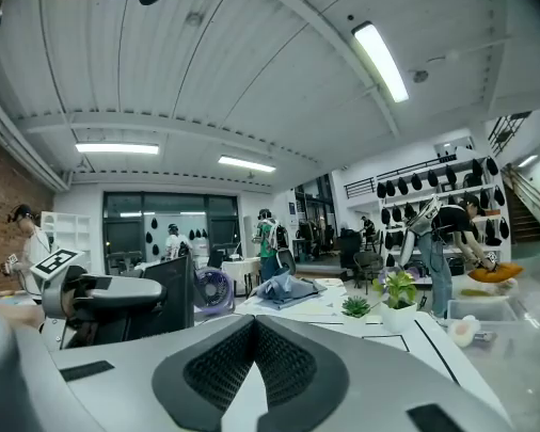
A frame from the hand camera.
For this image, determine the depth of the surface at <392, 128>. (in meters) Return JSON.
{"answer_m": 2.432}

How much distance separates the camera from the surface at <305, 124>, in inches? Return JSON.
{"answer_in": 103.5}

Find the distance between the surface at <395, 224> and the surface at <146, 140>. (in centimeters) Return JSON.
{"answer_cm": 441.5}

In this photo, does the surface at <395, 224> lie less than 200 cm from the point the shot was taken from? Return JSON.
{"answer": false}

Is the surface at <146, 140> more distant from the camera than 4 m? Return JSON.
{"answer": false}

